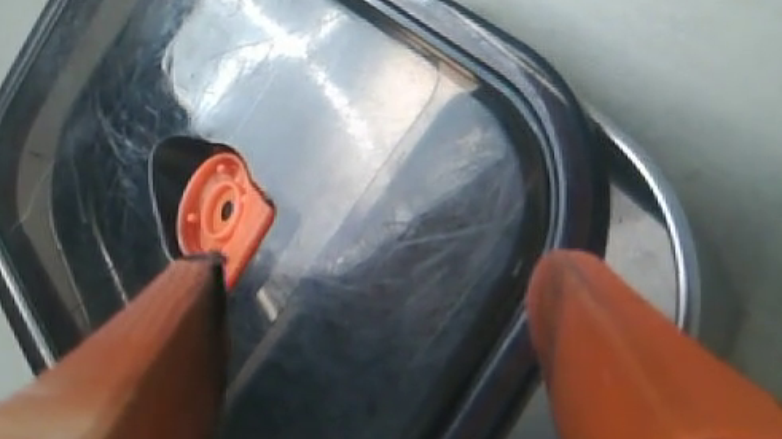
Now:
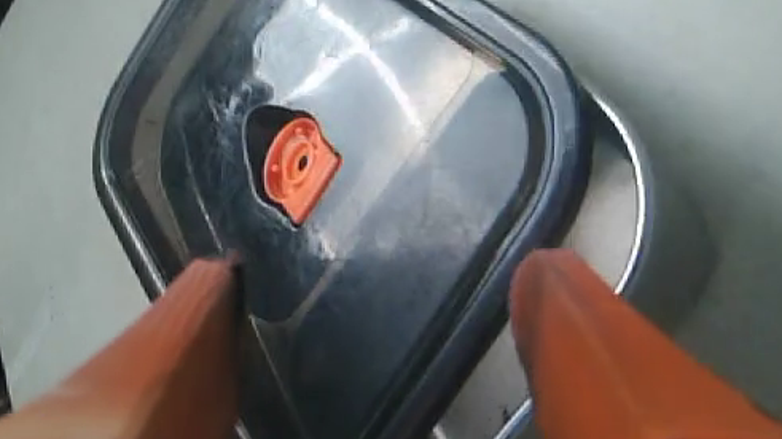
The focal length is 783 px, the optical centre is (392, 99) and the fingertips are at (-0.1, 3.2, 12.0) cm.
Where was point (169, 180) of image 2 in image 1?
[62, 229]
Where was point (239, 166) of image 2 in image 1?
[145, 215]
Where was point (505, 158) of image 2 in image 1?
[492, 198]
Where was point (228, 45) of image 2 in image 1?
[129, 58]
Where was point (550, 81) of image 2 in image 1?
[543, 104]
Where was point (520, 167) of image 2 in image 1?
[514, 214]
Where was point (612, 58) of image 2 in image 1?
[600, 67]
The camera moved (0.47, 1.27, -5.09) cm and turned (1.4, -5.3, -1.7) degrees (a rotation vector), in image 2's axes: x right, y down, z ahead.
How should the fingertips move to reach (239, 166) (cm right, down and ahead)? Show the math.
In image 1: (145, 215)
Lens distortion: small
Corrected for the turn = (145, 215) rotated by (-1.4, 5.3, 1.7) degrees = (218, 225)
Parallax in y = 225 - 166 = 59 px
Pixels from centre = 225 - 99 = 126 px
Depth = (focal length * move down - pixels from centre * move ahead) / parallax = (783 * 1.27 - 126 * (-5.09)) / 59 = (994.41 - (-641.34)) / 59 = 1635.75 / 59 = 27.7 cm
Right of the camera = (x - centre x) * depth / focal length = (239 - 392) * 27.7 / 783 = -5.4 cm
Down from the camera = (y - centre y) * depth / focal length = (166 - 99) * 27.7 / 783 = 2.4 cm
Offset = (right, down, depth) - fingertips = (-5.4, 2.4, 27.7) - (-0.1, 3.2, 12.0) = (-5.3, -0.8, 15.7) cm
Would closing now pinch that exact spot? no
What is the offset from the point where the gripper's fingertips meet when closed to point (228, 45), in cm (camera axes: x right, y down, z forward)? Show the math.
In image 1: (129, 58)
Lens distortion: small
Corrected for the turn = (129, 58) rotated by (-1.4, 5.3, 1.7) degrees = (209, 71)
Parallax in y = 71 - 45 = 26 px
Pixels from centre = 71 - 99 = -28 px
Depth = (focal length * move down - pixels from centre * move ahead) / parallax = (783 * 1.27 - (-28) * (-5.09)) / 26 = (994.41 - 142.52) / 26 = 851.89 / 26 = 32.8 cm
Right of the camera = (x - centre x) * depth / focal length = (228 - 392) * 32.8 / 783 = -6.9 cm
Down from the camera = (y - centre y) * depth / focal length = (45 - 99) * 32.8 / 783 = -2.3 cm
Offset = (right, down, depth) - fingertips = (-6.9, -2.3, 32.8) - (-0.1, 3.2, 12.0) = (-6.8, -5.5, 20.8) cm
Would closing now pinch that exact spot? no
